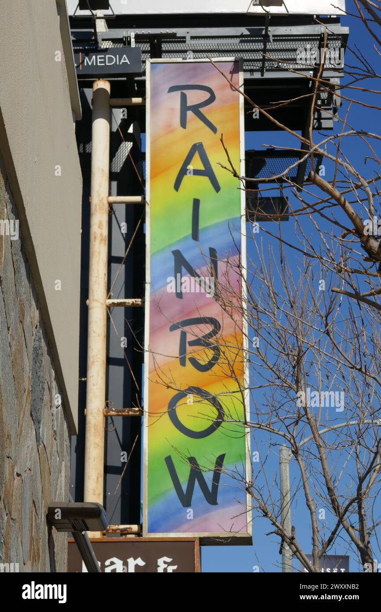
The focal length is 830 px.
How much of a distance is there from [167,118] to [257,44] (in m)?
3.05

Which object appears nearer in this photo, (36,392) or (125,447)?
(36,392)

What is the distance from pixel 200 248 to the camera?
1559cm

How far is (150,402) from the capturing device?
582 inches

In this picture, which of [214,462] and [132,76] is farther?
[132,76]

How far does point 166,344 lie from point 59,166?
335 inches

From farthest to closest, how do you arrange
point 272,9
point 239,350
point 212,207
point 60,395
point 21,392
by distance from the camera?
point 272,9 > point 212,207 > point 239,350 > point 60,395 > point 21,392

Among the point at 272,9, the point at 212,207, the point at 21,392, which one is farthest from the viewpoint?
the point at 272,9

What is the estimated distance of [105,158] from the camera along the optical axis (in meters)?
17.5

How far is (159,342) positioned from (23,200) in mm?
10386

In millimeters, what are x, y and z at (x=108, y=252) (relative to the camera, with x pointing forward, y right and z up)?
(18172, -1792, 1177)

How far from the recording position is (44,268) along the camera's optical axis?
566 cm

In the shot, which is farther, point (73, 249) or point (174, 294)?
point (174, 294)

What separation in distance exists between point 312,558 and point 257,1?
40.5 feet

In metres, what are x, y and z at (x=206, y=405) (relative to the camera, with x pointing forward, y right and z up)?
(14.59, 0.27, -1.75)

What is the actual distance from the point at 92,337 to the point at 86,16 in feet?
26.0

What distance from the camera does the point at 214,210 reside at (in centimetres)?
1605

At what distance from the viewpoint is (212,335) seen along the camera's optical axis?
575 inches

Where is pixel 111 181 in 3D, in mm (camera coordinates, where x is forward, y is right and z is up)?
(18797, -1774, 2807)

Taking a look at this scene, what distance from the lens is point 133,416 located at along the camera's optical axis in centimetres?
1609

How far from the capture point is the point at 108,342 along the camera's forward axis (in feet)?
56.6

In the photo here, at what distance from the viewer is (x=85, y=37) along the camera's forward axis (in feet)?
61.0

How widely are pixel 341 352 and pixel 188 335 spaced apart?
261 inches
